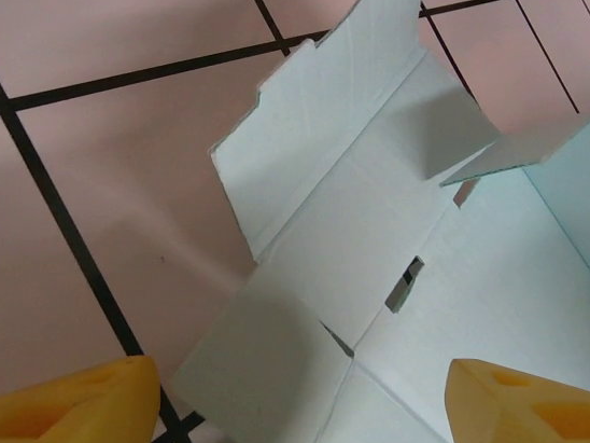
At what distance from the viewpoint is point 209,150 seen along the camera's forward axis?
0.465 feet

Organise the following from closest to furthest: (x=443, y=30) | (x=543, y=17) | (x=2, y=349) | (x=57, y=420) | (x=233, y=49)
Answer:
(x=57, y=420) < (x=2, y=349) < (x=233, y=49) < (x=443, y=30) < (x=543, y=17)

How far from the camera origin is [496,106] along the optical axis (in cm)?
23.2

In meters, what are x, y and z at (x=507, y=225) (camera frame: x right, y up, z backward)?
(0.085, -0.002, -0.169)

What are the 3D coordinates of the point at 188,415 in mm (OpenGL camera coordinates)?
(-29, -54, -117)

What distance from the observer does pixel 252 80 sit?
0.517ft

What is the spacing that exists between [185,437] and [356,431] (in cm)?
5.1

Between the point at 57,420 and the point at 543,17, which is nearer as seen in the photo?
the point at 57,420

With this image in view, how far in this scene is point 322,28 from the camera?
0.602 feet

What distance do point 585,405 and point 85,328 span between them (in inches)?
4.37

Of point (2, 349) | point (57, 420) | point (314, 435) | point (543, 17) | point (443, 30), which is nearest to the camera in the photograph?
point (57, 420)

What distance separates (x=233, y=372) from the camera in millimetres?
121

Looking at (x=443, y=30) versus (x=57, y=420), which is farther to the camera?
(x=443, y=30)

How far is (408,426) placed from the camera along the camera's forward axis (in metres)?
0.136

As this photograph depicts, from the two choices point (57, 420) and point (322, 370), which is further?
point (322, 370)

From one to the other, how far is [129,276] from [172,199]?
2.7 cm

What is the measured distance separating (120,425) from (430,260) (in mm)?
115

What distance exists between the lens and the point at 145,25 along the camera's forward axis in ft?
0.468

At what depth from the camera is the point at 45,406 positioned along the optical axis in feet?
0.235

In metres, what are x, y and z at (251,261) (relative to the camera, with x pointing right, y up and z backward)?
(-0.014, -0.013, -0.138)

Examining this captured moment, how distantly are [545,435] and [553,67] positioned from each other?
0.287m

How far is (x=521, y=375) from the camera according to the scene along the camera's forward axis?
0.081m

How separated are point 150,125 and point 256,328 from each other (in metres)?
0.071
